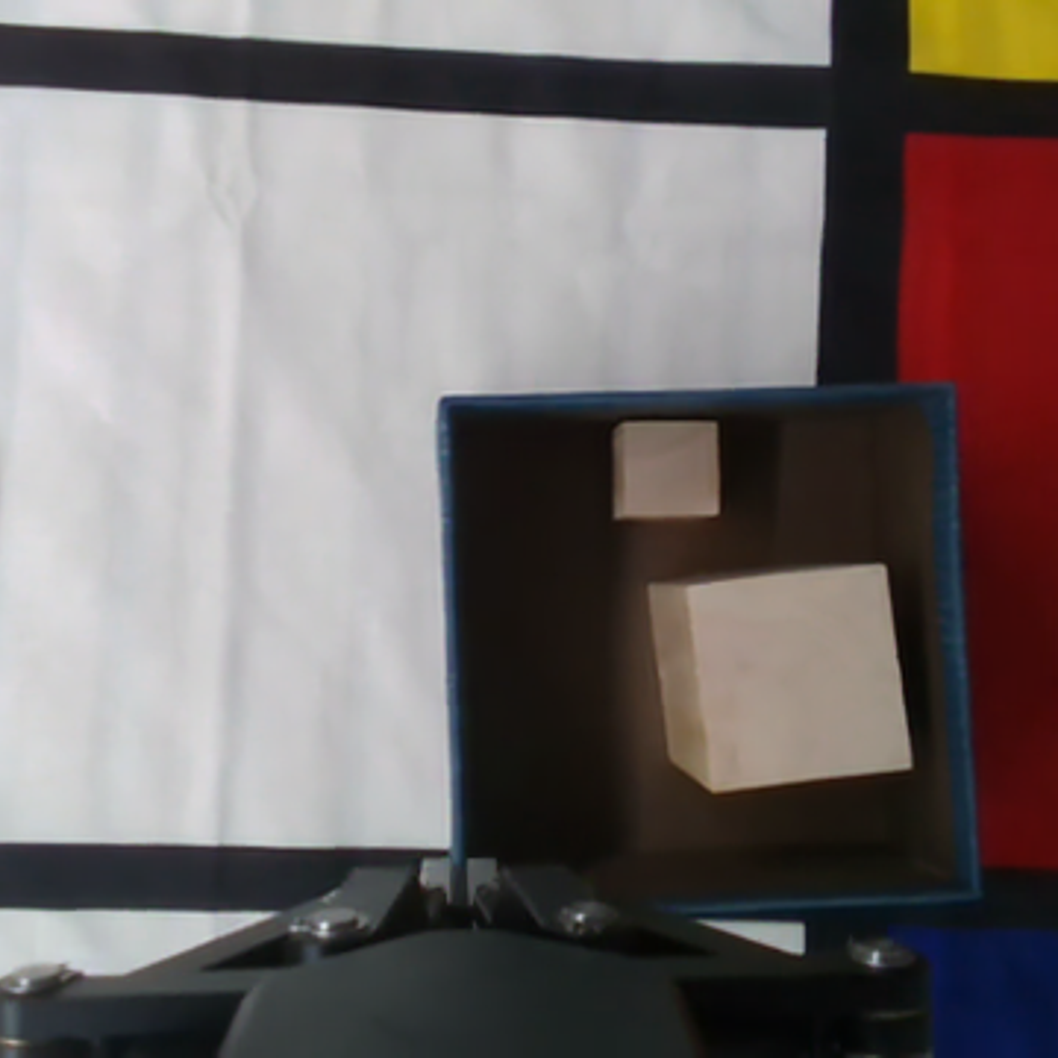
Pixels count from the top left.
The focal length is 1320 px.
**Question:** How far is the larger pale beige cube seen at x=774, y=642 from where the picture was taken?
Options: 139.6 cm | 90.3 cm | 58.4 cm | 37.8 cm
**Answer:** 37.8 cm

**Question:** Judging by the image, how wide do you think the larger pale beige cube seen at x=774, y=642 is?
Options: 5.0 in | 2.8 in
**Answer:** 2.8 in

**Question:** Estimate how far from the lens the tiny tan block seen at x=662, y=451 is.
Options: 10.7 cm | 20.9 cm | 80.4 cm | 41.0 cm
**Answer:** 41.0 cm

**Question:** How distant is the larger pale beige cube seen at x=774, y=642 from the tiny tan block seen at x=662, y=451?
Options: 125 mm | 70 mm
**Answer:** 70 mm

